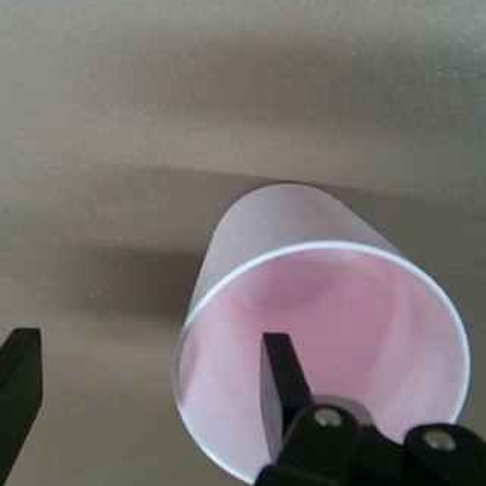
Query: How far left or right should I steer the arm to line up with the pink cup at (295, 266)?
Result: right by 0.054 m
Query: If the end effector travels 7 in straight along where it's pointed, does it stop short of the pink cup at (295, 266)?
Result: no
